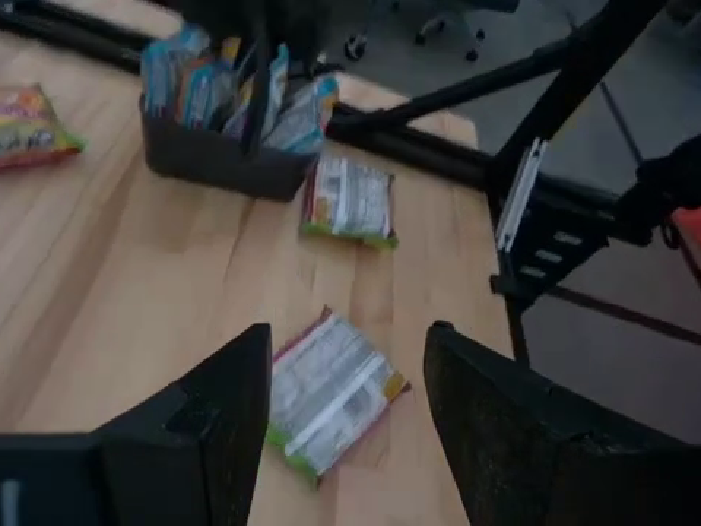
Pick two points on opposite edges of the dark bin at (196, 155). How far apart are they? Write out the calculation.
Physical span ≈ 18.0 cm
Edge pixels: (143, 140), (303, 182)
Span in pixels = √((303 − 143)² + (182 − 140)²) = 165 px
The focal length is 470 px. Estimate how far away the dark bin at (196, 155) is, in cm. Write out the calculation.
Depth = focal length × physical span / span in pixels = 470 × 18.0 / 165 = 51.3 cm
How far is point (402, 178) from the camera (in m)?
0.673
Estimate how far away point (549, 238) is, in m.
0.748
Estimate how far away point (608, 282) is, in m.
2.096
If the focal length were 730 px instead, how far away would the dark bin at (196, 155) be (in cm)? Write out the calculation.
Depth = focal length × physical span / span in pixels = 730 × 18.0 / 165 = 79.6 cm
